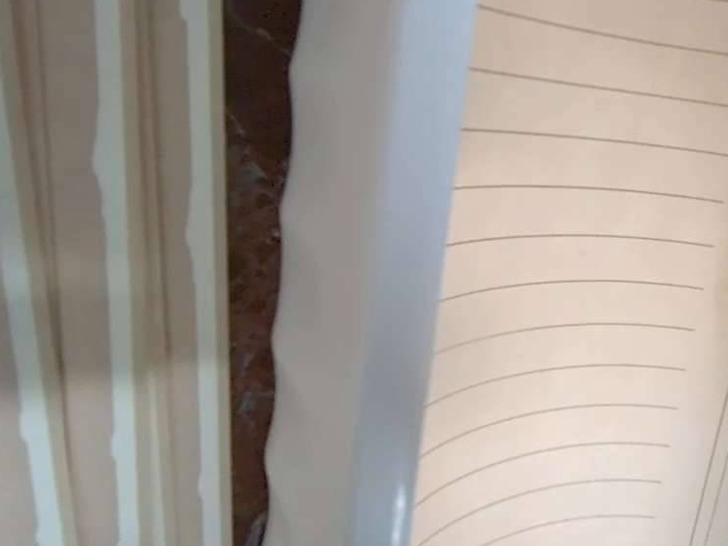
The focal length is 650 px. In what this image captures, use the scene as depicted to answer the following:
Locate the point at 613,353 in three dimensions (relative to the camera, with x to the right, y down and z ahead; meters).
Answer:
(0.073, 0.022, 0.181)

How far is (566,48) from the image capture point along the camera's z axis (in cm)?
14.5

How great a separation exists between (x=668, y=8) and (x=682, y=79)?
1.8 centimetres

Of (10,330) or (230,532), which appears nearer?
(10,330)

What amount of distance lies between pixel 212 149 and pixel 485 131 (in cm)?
5.9

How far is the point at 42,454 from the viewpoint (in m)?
0.123

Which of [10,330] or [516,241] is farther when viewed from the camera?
[516,241]

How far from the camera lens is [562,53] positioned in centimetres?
14.5

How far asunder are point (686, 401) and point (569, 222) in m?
0.086

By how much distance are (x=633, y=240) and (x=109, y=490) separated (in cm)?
13.4

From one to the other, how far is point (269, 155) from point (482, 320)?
0.063m

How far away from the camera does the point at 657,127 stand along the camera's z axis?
162 mm

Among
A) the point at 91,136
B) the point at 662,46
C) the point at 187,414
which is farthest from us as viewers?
the point at 662,46

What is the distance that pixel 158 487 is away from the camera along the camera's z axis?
13.4cm

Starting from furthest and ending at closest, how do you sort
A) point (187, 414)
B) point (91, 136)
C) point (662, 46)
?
point (662, 46), point (187, 414), point (91, 136)

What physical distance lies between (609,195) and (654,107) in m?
0.024

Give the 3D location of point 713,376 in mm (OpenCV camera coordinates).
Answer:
(118, 33, 204)

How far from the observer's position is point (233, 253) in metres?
0.133

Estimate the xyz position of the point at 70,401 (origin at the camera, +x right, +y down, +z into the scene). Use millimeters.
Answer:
(-48, 20, 123)

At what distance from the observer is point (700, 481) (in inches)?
8.62

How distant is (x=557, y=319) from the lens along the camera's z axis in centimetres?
16.9

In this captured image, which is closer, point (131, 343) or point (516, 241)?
point (131, 343)

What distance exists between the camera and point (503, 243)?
15.5cm
